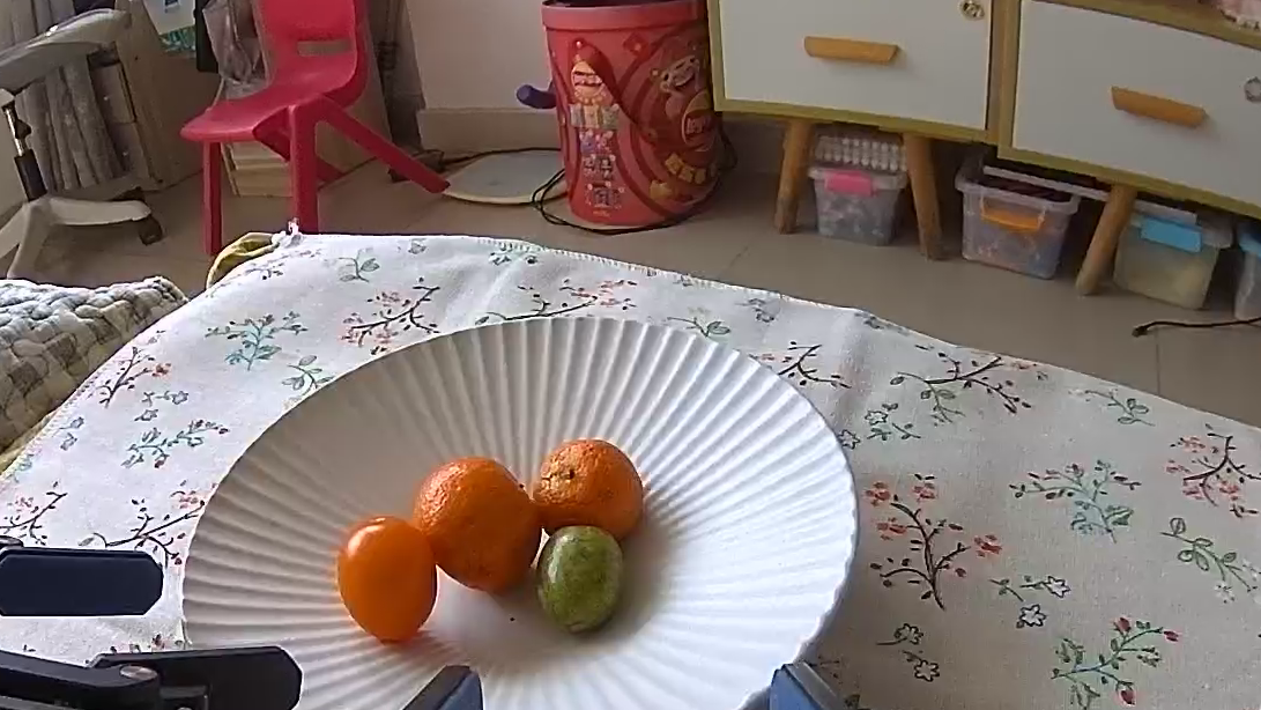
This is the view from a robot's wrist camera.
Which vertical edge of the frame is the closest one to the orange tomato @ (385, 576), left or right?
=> left
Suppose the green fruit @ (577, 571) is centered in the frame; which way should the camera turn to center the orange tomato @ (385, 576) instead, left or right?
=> left
